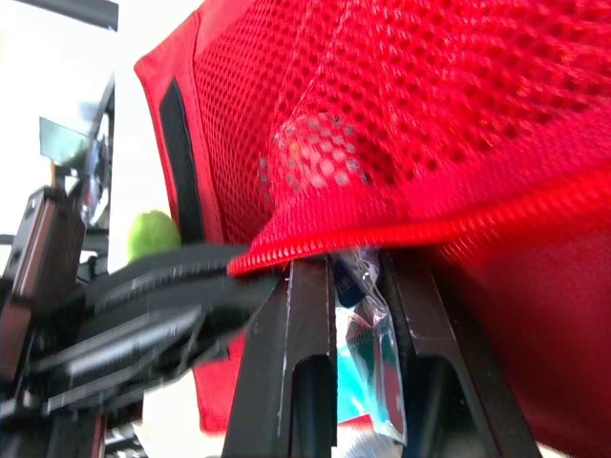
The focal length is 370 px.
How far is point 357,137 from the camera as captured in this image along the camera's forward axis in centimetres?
9.4

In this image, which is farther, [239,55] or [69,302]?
[239,55]

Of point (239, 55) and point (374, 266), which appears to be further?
point (239, 55)

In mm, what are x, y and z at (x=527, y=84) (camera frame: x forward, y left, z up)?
(69, -41, 27)

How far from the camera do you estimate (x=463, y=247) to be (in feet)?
0.240

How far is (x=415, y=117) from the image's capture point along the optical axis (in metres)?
0.085

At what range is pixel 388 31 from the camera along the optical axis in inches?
3.66

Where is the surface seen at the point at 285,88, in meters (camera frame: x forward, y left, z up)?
(0.129, 0.007, 0.049)

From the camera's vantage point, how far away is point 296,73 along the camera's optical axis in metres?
0.124

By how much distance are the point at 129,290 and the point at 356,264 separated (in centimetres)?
6.4

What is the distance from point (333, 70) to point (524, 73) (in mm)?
54

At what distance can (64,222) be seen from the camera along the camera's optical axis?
134 mm

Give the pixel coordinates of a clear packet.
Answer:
[369, 354]

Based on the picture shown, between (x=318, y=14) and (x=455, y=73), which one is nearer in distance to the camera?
(x=455, y=73)

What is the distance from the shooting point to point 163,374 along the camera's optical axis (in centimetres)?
9.8

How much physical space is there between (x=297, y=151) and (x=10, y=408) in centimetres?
10.2

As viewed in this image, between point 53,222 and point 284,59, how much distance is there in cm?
10.0

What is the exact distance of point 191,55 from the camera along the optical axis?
0.207 meters
